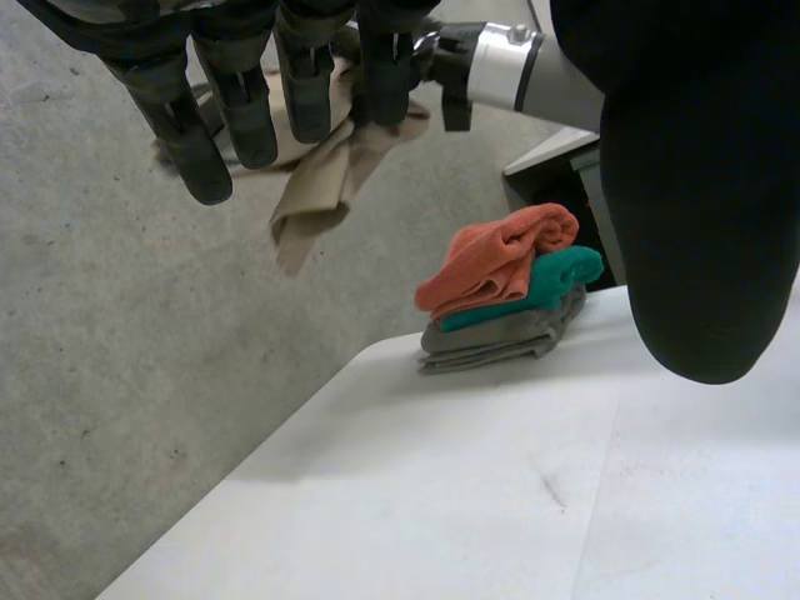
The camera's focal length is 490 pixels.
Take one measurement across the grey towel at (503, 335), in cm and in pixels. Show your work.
True size ≈ 21.3 cm
Endpoints: (426, 356), (572, 318)
Size in the image = √((572 - 426)² + (356 - 318)²) = 151 px
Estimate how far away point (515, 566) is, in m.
0.34
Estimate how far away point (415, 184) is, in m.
1.28
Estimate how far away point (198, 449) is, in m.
0.70
